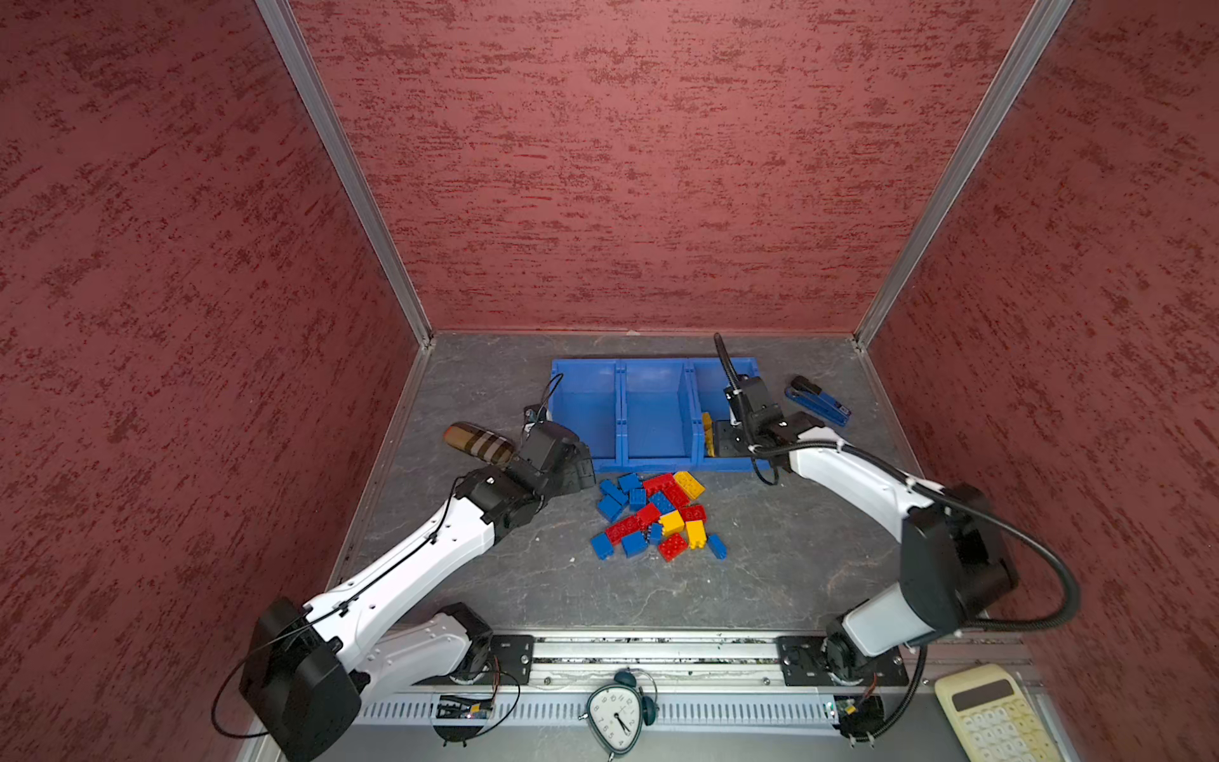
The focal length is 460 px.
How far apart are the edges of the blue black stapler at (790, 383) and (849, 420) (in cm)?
15.0
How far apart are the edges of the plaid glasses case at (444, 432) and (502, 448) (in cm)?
14.0
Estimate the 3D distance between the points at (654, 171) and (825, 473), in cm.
65.3
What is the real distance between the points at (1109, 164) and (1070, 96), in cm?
13.8
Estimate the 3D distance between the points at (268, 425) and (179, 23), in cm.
54.5
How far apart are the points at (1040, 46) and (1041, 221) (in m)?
0.279
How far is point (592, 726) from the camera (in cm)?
66.6
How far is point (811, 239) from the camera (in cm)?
104.1
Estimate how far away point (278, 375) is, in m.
0.752
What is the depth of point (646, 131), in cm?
85.4
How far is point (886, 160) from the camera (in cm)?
90.6
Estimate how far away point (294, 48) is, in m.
0.747
